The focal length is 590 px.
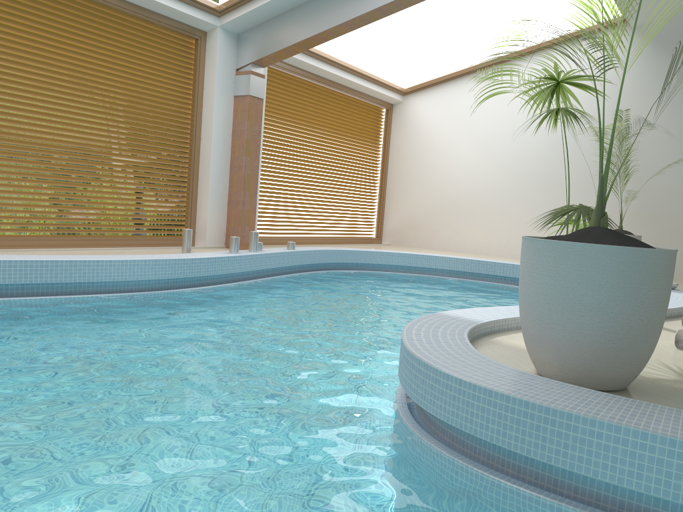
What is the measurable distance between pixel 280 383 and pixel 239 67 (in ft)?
20.7

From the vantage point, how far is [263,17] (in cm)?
800

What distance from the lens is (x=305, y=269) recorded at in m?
8.63

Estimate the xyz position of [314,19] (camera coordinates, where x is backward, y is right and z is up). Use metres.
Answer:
(-7.67, -0.35, 3.07)

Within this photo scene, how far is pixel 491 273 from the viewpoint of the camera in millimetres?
9084

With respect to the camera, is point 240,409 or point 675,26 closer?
point 240,409

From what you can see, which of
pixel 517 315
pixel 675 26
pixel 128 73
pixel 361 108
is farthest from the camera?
pixel 361 108

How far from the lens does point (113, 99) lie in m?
7.44

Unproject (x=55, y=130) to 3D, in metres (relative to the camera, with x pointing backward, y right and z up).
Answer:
(-6.89, -3.34, 1.47)

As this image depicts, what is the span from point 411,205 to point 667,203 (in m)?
4.76

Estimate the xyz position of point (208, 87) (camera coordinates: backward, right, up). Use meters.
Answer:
(-8.25, -1.86, 2.35)

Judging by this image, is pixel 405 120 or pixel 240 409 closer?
pixel 240 409

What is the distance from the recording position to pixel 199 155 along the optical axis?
8.37 meters

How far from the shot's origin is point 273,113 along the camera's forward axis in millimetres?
9956

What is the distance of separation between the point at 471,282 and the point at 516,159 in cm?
344

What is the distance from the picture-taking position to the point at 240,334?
14.1 ft

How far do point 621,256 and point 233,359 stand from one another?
2.25m

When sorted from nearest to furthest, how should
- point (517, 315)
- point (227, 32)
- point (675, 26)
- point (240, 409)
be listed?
point (240, 409) → point (517, 315) → point (227, 32) → point (675, 26)

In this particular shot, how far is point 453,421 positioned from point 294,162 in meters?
8.53

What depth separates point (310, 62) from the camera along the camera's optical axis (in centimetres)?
984

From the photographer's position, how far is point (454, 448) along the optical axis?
8.18ft

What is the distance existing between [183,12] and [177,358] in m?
5.62

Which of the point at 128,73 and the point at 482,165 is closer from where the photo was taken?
the point at 128,73
